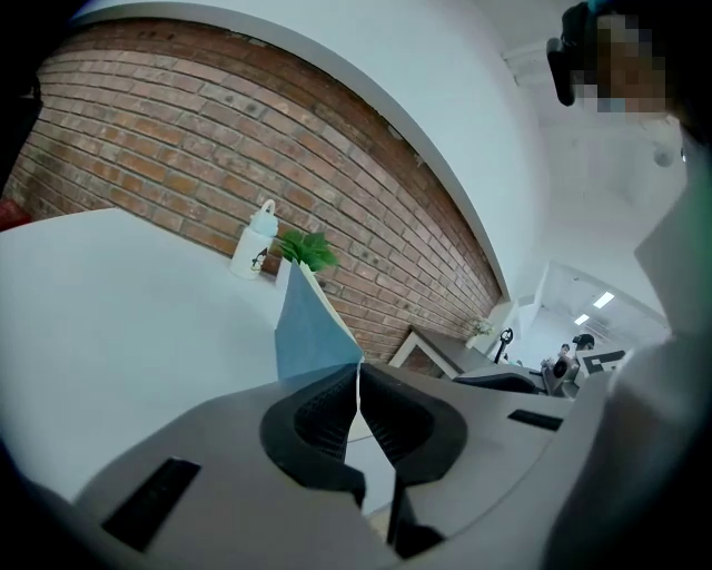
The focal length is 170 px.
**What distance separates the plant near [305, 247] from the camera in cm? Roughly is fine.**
Roughly 45 centimeters from the viewpoint.

